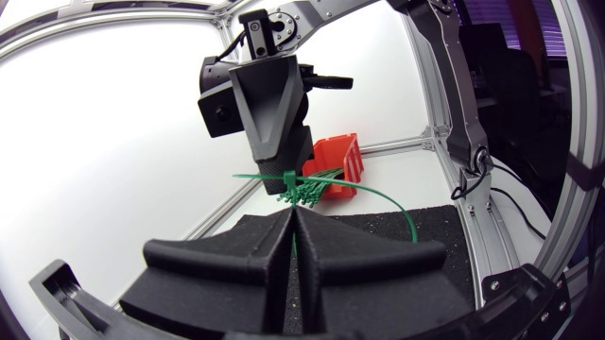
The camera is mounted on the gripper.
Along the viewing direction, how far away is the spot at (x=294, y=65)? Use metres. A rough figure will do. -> That's 0.14m.
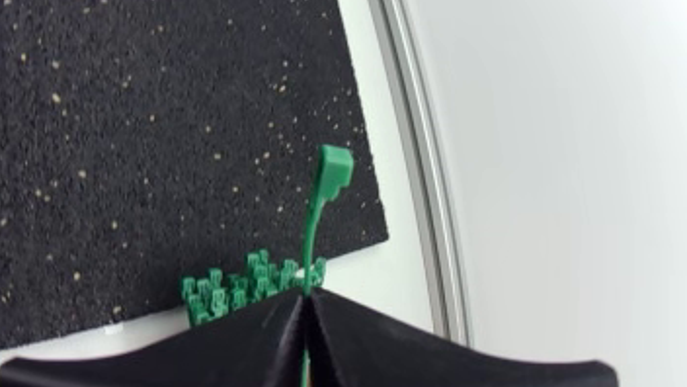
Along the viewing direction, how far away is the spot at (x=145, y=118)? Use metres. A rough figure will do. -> That's 0.31m.
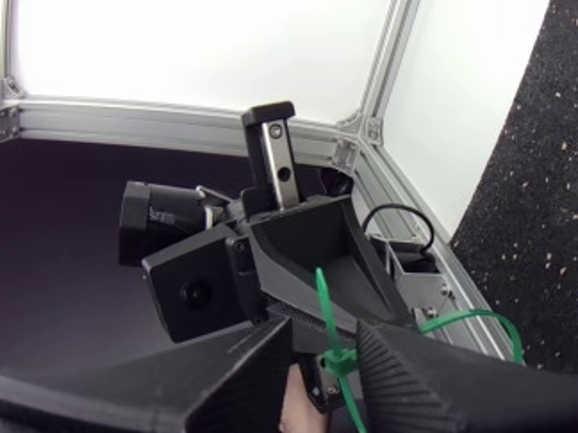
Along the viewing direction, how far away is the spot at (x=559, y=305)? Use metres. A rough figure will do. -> That's 0.30m.
